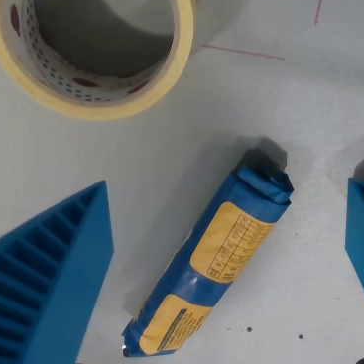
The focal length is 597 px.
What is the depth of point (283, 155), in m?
0.35
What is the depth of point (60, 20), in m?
0.32
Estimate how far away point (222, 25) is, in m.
0.32
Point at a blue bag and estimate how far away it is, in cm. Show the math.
Pixel: (211, 257)
Edges: (139, 356), (277, 163)
Size in pixels = √((277 − 139)² + (356 − 163)²) = 237 px
Actual size ≈ 15.0 cm
Distance from the camera = focal length × actual size ÷ size in pixels = 597 × 15.0 ÷ 237 = 37.8 cm
